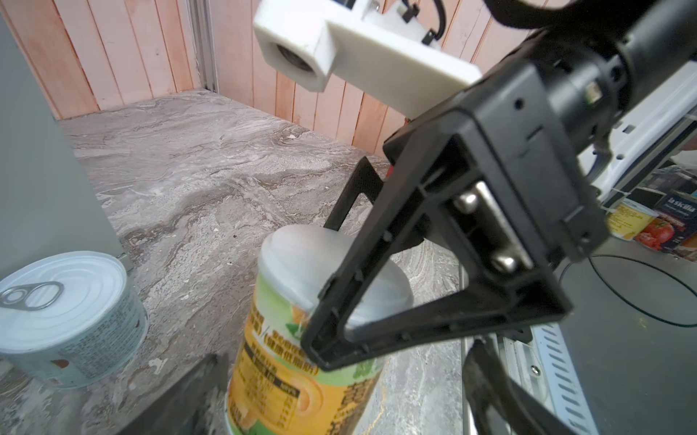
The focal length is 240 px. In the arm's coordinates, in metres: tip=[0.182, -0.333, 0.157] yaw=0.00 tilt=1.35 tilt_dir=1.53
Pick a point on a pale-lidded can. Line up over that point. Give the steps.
Pale-lidded can: pixel (286, 397)
Where the gripper would land: (339, 365)
Offset right in the picture ≈ -0.018 m
Offset up in the picture ≈ -0.006 m
Picture right, in the arm's axes = (cos(yaw), sin(yaw)) = (cos(0.00), sin(0.00)) = (1.000, 0.000)
Picture up, in the arm's axes = (-sin(yaw), cos(yaw)) = (0.000, 1.000)
Move = offset right × picture right + offset up × picture up = -0.018 × (1.000, 0.000) + (-0.006) × (0.000, 1.000) = (-0.018, -0.006) m
Target = tip + move = (0.182, -0.333) + (-0.018, -0.006) = (0.164, -0.339) m
Length of the move = √((-0.018)² + (-0.006)²) = 0.019 m
Already lined up (within 0.02 m)? 0.019 < 0.02, so yes
